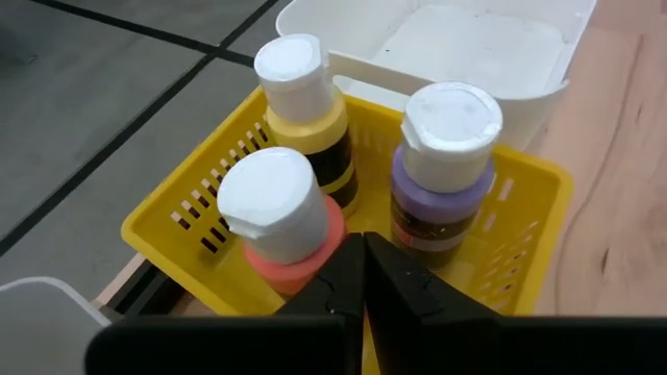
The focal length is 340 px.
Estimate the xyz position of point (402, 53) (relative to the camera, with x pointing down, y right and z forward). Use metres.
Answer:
(-0.108, 0.053, 0.265)

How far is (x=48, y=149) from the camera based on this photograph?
1.621 m

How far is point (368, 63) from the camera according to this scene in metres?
0.142

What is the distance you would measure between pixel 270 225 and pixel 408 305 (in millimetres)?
36

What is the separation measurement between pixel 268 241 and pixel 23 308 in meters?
0.101

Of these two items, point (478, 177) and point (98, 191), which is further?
point (98, 191)

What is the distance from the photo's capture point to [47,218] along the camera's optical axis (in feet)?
4.529

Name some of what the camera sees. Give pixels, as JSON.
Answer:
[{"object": "yellow slotted plastic basket", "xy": [521, 245]}]

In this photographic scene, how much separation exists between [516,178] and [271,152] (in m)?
0.104

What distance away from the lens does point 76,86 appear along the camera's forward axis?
187.9 centimetres

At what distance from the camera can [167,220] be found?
15.8 cm

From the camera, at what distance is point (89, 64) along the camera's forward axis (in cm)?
198.9

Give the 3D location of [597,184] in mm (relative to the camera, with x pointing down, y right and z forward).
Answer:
(-3, 144, 184)

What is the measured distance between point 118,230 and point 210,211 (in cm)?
136.5

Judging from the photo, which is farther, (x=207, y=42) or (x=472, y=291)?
(x=207, y=42)

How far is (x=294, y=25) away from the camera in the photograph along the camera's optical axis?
18.0 cm

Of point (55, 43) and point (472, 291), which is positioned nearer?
point (472, 291)

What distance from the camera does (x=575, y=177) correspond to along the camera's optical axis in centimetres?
18.8
